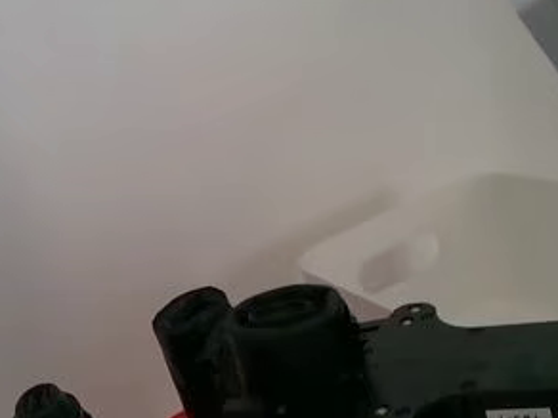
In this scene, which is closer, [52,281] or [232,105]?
[52,281]

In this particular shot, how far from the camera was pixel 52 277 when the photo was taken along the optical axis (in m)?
0.517

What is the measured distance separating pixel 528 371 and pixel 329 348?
6.8 cm

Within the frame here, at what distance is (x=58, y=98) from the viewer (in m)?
0.501

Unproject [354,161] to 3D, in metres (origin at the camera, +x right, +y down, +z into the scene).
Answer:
(0.062, -0.040, 0.660)

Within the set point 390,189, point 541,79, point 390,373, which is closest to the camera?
point 390,373

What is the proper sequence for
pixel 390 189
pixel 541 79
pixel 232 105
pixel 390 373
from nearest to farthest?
pixel 390 373
pixel 232 105
pixel 390 189
pixel 541 79

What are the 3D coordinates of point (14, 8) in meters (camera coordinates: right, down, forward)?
(-0.171, -0.130, 0.476)

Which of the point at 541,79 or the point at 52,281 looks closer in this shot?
the point at 52,281

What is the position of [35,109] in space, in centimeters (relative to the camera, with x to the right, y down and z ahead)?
(-16.4, -6.7, 49.3)

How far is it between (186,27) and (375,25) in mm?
180

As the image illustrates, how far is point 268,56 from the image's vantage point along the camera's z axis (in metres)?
0.594

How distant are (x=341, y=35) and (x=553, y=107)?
0.282 metres

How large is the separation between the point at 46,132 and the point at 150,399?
0.224 m

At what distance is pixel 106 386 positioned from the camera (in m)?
0.554

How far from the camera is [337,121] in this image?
2.108 feet

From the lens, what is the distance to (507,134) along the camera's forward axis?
76.5 cm

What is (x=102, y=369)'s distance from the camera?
0.549 m

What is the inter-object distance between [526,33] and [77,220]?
478 millimetres

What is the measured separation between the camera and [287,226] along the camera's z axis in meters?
0.630

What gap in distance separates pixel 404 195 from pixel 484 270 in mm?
100

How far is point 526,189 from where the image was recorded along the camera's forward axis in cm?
60.3
